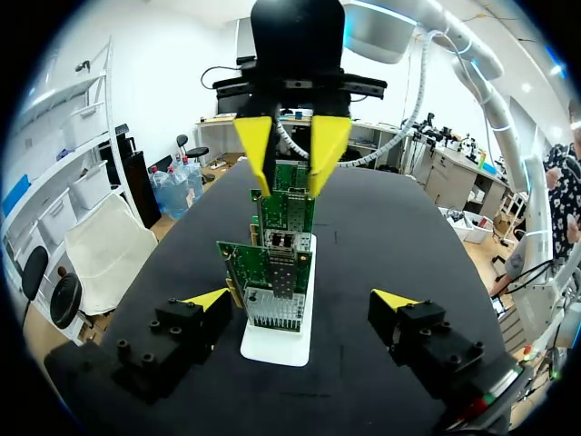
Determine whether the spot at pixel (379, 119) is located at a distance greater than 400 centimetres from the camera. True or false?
False
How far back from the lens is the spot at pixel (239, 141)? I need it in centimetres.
Approximately 298 centimetres
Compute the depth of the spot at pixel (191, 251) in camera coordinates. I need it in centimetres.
Approximately 31 centimetres
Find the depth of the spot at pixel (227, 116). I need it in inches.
Approximately 98 inches
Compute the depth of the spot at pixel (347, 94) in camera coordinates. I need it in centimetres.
Approximately 13 centimetres
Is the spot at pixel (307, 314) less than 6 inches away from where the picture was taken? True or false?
False
